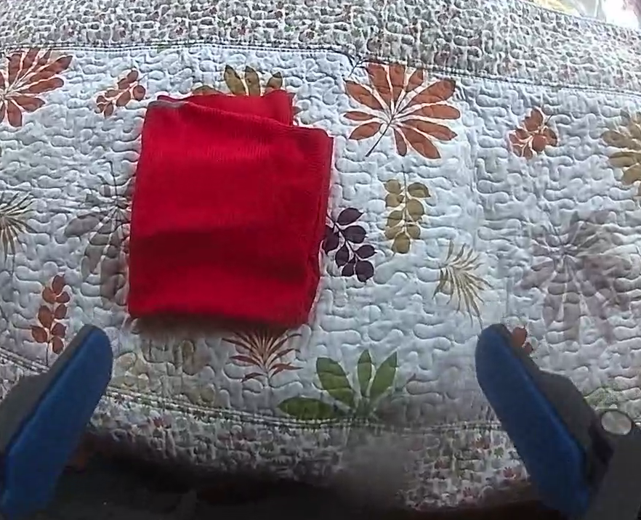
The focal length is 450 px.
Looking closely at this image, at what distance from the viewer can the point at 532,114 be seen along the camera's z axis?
591mm

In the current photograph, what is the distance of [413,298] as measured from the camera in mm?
574

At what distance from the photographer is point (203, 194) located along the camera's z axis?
562 millimetres

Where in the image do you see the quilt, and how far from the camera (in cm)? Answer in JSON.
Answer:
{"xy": [547, 240], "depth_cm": 56.7}

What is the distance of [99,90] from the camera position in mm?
629

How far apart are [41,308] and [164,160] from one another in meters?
0.290

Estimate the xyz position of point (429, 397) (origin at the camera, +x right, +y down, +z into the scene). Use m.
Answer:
(0.144, 0.183, 0.559)

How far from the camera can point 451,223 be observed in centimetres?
59.1

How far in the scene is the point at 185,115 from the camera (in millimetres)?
590

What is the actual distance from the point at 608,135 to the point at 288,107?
1.620 feet

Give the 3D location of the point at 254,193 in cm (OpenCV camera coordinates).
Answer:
(-8.4, -8.5, 56.7)

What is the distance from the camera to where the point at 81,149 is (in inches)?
23.99

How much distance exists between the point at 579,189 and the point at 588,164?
0.043 m

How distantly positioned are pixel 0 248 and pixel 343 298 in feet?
1.727

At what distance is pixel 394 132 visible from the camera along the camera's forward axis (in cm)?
61.5
